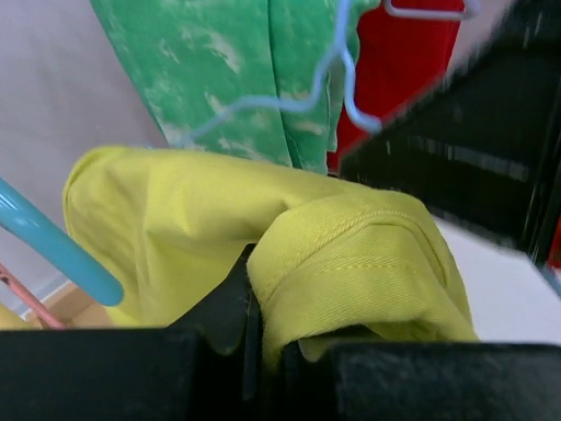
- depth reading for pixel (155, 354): 1.3 in
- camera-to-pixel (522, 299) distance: 20.2 in
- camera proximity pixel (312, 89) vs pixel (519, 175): Pixel (519, 175)
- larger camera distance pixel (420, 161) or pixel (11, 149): Pixel (11, 149)
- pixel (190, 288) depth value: 6.4 in
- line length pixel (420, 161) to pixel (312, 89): 6.8 in
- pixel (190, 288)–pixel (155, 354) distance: 5.2 in
